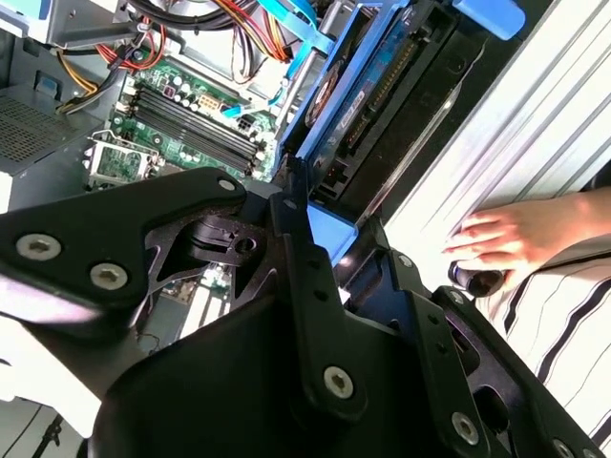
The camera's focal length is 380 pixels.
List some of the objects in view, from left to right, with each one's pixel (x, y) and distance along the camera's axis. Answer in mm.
1. multicolored wire bundle: [119, 59]; 332 mm
2. green motherboard: [165, 79]; 381 mm
3. multicolored wire bundle: [270, 44]; 315 mm
4. blue ribbon cable: [308, 33]; 214 mm

